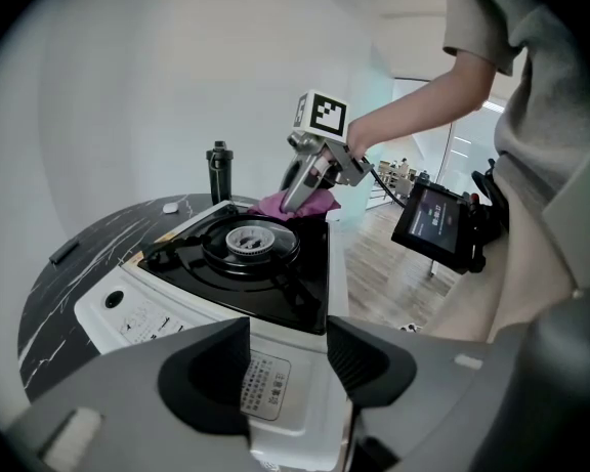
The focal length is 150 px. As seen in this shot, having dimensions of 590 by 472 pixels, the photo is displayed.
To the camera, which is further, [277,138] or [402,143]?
[402,143]

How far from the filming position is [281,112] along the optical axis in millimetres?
898

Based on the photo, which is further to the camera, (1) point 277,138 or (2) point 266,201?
(1) point 277,138

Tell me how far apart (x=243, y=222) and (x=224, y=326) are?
0.617ft

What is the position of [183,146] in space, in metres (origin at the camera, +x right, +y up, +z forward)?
(-0.586, 0.486, 0.649)

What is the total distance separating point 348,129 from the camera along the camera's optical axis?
8.42 inches

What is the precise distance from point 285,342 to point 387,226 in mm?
2999

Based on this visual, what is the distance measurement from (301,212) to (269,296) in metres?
0.17

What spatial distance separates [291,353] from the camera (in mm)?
90

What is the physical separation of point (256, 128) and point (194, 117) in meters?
0.39

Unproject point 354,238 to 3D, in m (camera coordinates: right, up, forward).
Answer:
(0.859, -0.026, 2.140)

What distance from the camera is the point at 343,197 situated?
76.61 inches

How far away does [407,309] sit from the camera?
1119mm

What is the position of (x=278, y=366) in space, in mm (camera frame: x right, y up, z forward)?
(-10, -85, 81)

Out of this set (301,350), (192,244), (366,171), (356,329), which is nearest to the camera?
(356,329)

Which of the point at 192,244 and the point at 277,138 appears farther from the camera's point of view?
the point at 277,138

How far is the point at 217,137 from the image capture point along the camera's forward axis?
745 mm

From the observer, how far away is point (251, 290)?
134mm

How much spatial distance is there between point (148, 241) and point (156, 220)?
0.404ft

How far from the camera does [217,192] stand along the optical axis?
0.48 metres

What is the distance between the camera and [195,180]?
77.5 centimetres

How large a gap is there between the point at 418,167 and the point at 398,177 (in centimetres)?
50.9

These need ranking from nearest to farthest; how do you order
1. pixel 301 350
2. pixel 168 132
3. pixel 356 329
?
pixel 356 329, pixel 301 350, pixel 168 132
